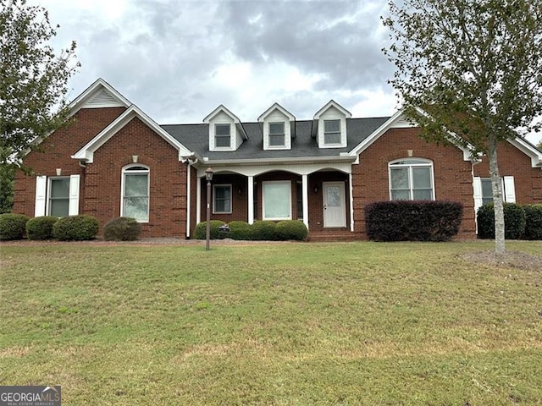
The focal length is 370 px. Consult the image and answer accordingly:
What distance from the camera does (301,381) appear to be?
3393 millimetres

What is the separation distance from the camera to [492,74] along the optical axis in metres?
8.73

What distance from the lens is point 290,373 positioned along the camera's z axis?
355cm

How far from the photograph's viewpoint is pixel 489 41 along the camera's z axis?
8531mm

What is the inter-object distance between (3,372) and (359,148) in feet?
45.6

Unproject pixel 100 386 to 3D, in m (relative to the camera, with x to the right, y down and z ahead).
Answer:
(-1.56, 1.68, 3.36)

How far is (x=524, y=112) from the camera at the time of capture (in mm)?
8758

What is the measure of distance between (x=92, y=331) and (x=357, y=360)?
3.30 meters

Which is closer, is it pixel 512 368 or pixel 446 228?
pixel 512 368

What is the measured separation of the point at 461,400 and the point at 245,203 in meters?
14.8

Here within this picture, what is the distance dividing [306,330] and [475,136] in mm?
7414

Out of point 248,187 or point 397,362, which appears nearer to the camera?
point 397,362

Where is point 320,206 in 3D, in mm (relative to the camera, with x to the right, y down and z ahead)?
(2328, 179, 17266)

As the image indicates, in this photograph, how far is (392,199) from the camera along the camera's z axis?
15.2 meters

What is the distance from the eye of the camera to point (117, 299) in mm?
5852

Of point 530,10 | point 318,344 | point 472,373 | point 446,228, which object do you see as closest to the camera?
point 472,373

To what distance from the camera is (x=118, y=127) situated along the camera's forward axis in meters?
15.1

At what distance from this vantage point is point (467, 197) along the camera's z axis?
14789 millimetres

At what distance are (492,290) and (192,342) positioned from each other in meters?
4.96

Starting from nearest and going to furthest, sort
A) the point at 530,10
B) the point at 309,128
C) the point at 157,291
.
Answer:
the point at 157,291
the point at 530,10
the point at 309,128

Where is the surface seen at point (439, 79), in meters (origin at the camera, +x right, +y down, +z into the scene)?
(4.25, -3.12, 9.30)

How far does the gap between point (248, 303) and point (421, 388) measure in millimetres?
2864

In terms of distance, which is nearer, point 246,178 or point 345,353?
point 345,353
